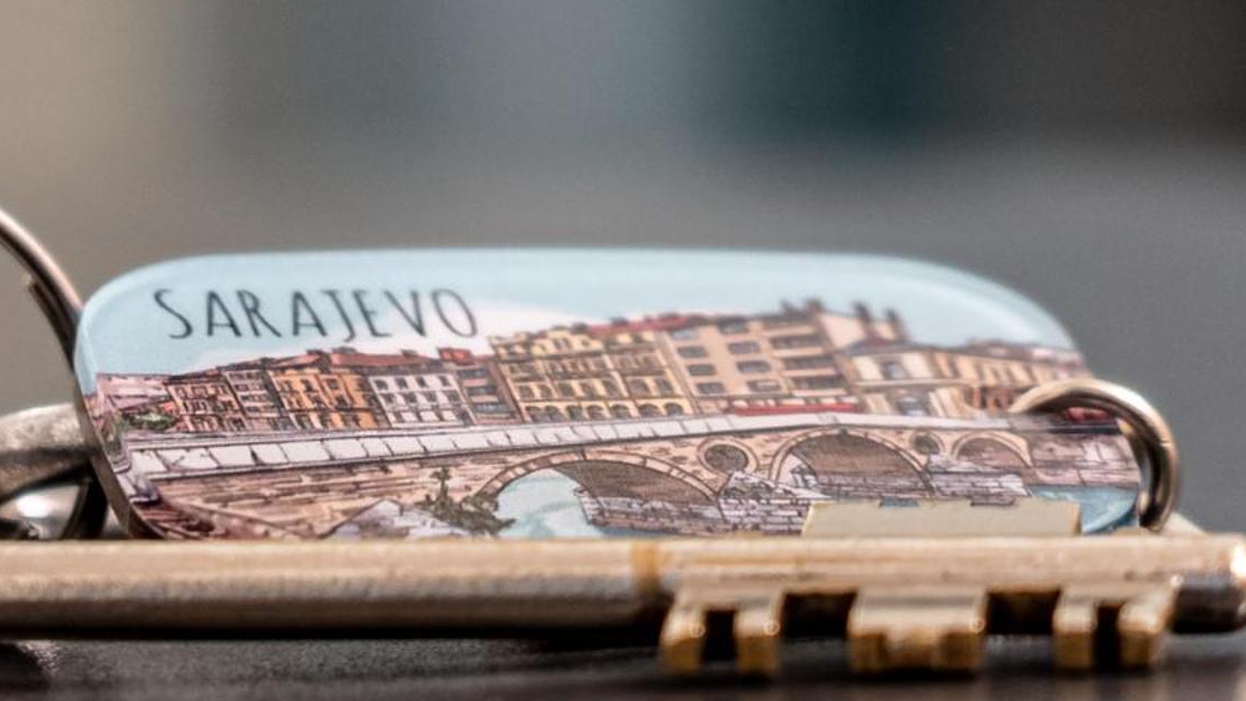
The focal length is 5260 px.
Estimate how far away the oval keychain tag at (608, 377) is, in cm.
29.8
